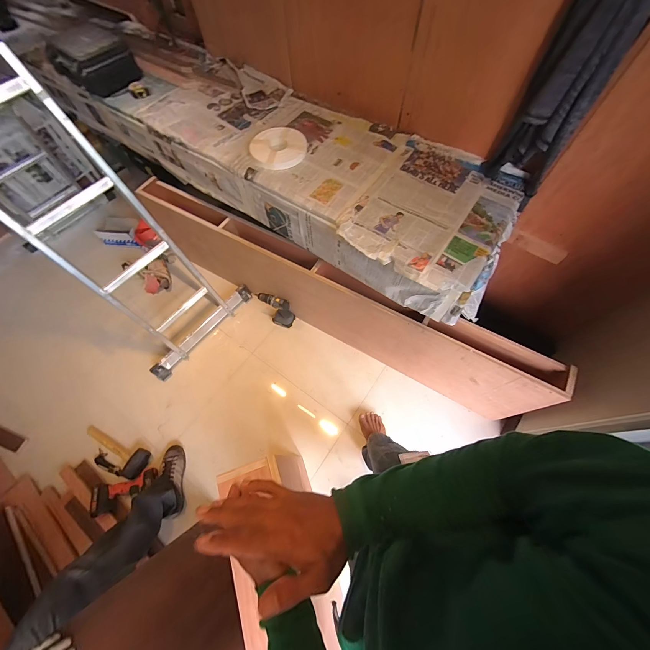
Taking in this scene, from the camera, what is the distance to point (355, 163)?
918 mm

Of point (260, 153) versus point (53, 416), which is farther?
point (53, 416)

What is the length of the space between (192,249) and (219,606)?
1.42 metres

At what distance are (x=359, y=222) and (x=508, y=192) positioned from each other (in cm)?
45.6

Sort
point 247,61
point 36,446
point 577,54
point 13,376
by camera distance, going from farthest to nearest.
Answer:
1. point 13,376
2. point 36,446
3. point 247,61
4. point 577,54

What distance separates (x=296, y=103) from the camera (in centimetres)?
106.8

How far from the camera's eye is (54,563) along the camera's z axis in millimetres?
1056

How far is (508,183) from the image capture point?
0.86 metres

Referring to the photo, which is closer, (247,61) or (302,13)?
(302,13)

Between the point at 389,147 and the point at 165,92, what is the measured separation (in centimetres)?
91.3

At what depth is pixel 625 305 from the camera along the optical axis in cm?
107.2

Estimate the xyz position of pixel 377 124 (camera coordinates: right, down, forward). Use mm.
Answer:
(182, -692, 987)

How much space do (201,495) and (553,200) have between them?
1688 millimetres

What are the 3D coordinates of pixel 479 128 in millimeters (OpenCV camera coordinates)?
(457, -580, 843)

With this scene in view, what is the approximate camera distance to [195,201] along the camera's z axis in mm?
1299

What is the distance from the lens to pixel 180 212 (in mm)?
1270

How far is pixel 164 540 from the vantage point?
1.10 meters

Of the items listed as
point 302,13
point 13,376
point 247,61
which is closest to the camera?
point 302,13

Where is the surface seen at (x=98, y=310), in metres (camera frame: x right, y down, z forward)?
(-1.205, -0.078, 1.518)

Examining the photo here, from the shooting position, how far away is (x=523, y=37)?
646 mm

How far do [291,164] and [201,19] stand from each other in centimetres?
77.3

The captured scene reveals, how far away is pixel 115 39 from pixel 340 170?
102.0 cm

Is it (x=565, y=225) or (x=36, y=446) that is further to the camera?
(x=36, y=446)
